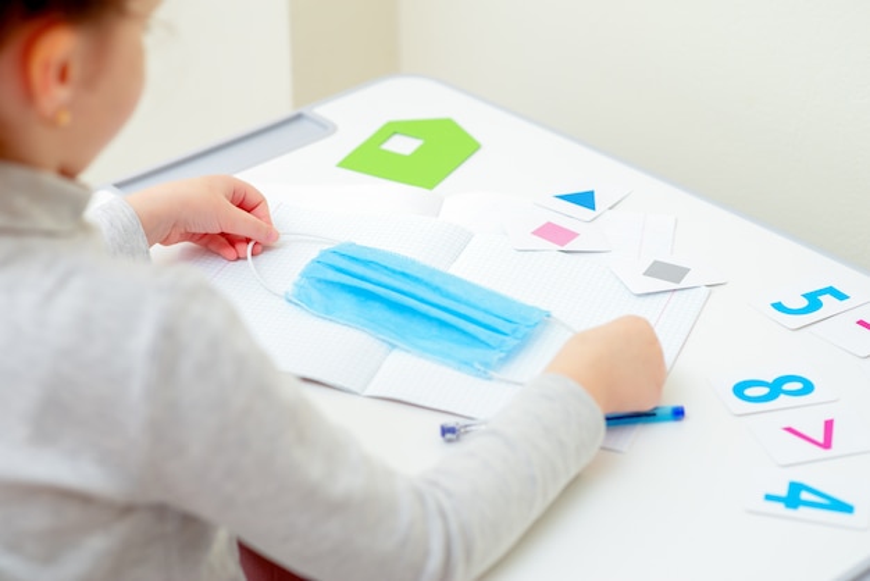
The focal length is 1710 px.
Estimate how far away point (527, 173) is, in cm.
121.2
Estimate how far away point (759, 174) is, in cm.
148.1
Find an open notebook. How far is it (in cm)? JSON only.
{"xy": [444, 250], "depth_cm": 109.8}
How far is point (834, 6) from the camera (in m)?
1.34
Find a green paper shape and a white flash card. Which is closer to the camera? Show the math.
Green paper shape: pixel (417, 161), depth ≈ 122.6 cm
White flash card: pixel (772, 387), depth ≈ 99.5 cm
Compare the depths: 99.5 < 122.6
Closer: white flash card
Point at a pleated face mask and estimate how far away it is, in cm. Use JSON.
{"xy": [416, 307], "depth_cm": 104.3}
